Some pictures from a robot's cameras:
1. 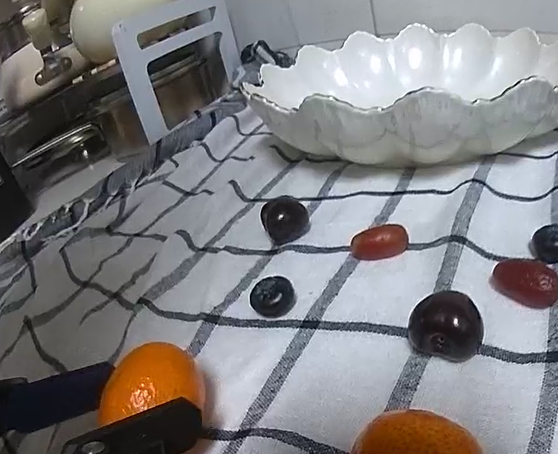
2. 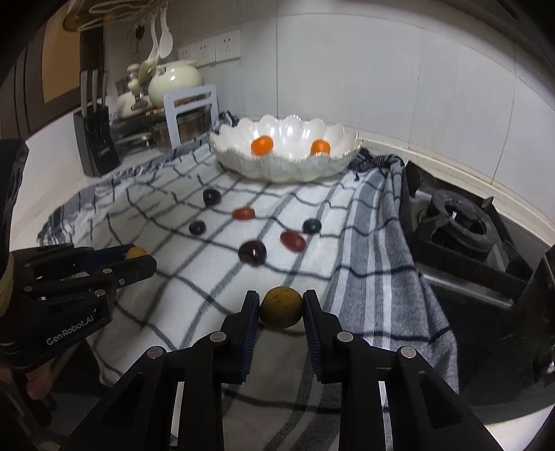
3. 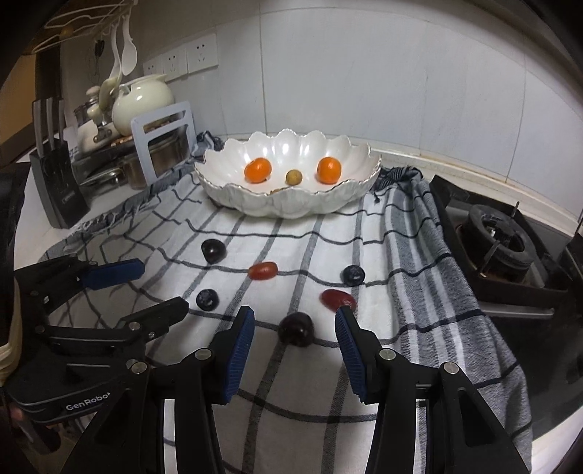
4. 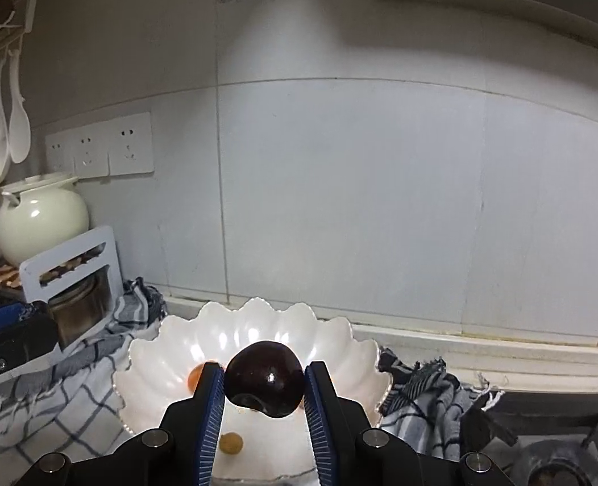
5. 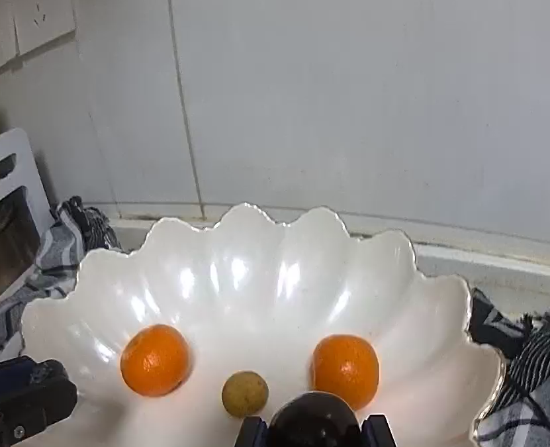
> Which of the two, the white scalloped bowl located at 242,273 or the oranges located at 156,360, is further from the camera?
the white scalloped bowl
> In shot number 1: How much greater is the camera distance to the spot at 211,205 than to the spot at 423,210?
0.086 m
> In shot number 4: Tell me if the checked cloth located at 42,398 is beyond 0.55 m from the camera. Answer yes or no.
no
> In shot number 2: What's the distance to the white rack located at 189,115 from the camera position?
0.458 m
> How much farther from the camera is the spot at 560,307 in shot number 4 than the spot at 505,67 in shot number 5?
0.163 m
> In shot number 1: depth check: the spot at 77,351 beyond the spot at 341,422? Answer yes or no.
yes
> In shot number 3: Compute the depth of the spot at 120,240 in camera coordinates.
0.282 m
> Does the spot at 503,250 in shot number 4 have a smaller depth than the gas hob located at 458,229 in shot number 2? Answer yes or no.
no
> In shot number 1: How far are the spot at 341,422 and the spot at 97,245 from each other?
0.286 m
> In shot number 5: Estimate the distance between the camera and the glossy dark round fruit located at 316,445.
0.096 m
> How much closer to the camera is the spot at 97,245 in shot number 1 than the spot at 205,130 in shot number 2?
0.176 m
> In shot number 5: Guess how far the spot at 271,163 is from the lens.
0.323 m
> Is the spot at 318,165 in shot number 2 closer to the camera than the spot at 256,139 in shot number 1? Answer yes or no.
yes
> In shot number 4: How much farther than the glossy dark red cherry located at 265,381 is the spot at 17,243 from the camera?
0.266 m
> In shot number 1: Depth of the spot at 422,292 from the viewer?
0.198 m
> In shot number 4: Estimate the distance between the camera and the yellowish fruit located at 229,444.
0.286 m
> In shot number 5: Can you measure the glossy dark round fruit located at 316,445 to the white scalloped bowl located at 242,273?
0.214 m
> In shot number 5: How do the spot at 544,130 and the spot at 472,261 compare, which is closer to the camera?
the spot at 544,130
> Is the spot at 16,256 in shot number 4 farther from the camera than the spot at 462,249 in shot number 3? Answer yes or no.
yes
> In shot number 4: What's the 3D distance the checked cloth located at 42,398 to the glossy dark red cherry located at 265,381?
0.396 m
